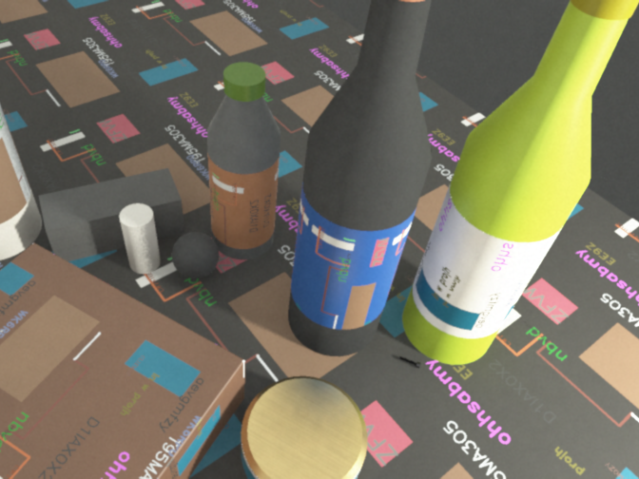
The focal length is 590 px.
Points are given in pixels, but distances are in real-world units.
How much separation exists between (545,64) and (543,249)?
122mm

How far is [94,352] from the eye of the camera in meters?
0.387

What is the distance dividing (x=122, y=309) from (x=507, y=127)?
0.281m

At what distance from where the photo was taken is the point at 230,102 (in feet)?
1.387

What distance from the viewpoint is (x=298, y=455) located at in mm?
379

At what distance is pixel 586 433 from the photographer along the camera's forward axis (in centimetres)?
45.0

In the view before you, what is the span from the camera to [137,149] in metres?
0.609

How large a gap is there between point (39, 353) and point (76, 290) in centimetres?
5.3

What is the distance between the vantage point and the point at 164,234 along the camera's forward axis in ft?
1.743

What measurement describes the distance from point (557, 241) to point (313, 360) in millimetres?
281

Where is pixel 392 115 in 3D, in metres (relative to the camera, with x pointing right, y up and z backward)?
(0.039, 0.066, -0.316)

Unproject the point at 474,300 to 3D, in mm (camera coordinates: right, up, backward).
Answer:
(108, -43, -414)

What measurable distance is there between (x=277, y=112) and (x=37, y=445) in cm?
44.3

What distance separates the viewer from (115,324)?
0.403 m

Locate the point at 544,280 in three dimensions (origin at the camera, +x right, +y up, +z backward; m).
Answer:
(0.207, -0.038, -0.548)

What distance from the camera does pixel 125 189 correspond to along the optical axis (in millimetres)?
510

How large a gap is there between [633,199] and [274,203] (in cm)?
186.1

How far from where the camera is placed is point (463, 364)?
47.9cm
